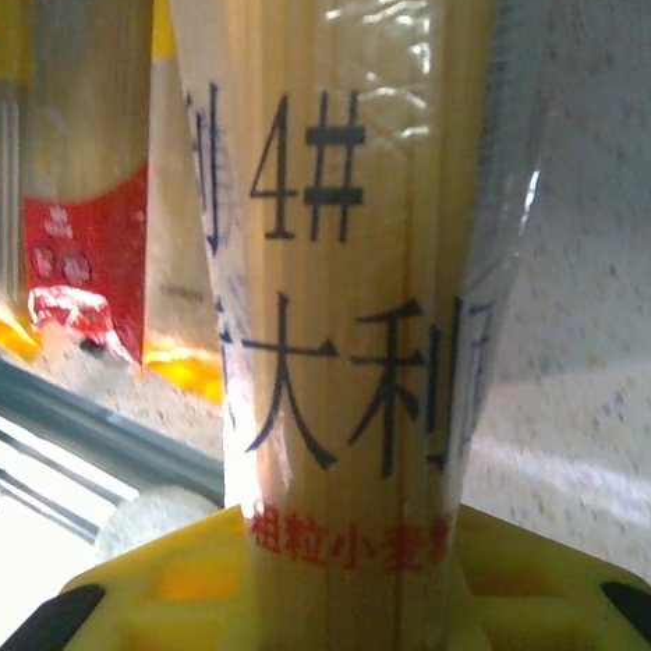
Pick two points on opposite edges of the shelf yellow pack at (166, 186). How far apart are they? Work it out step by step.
Physical size ~ 15.9 cm
Opposite edges: (153, 37), (184, 388)
Size in the image = sqrt((184 - 153)**2 + (388 - 37)**2) = 352 px
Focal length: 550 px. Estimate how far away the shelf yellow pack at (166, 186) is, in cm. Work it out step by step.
Distance from the camera = focal length * physical size / size in the image = 550 * 15.9 / 352 = 24.8 cm
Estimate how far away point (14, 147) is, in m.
0.283
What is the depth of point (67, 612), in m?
0.057
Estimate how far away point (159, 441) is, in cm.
30.9
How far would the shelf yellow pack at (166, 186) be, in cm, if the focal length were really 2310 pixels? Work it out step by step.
Distance from the camera = focal length * physical size / size in the image = 2310 * 15.9 / 352 = 104.3 cm
